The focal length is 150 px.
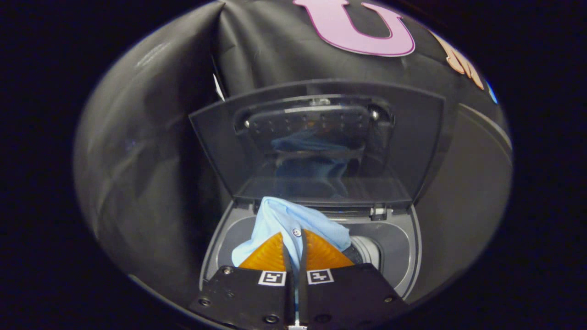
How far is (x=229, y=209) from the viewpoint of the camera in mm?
276

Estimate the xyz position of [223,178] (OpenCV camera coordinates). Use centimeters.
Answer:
(-14.5, 1.7, 26.9)

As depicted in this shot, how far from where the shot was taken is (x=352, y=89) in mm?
128

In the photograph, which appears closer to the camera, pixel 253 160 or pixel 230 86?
pixel 253 160

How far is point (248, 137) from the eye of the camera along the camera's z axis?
0.198m

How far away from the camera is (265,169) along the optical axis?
24.0 cm

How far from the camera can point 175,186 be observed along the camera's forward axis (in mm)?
227

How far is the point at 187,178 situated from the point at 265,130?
0.740ft

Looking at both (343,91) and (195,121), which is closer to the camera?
(343,91)

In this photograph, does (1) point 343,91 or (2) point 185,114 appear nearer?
(1) point 343,91

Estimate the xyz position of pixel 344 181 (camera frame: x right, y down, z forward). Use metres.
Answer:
(0.075, 0.020, 0.231)

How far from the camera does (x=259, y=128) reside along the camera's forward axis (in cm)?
18.4

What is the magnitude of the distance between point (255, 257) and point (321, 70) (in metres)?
0.423

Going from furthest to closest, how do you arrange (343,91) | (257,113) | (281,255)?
(257,113)
(343,91)
(281,255)

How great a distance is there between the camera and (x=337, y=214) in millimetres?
232

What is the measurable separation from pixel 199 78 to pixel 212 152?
24.6cm

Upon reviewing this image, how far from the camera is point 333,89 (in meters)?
0.132

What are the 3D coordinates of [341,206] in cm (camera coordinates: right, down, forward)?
(7.2, 6.8, 23.4)

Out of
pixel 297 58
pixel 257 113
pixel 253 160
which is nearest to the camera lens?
pixel 257 113

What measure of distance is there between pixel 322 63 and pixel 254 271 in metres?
0.435

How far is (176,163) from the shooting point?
233 mm

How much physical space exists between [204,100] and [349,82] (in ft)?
1.136

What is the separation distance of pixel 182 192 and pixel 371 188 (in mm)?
361
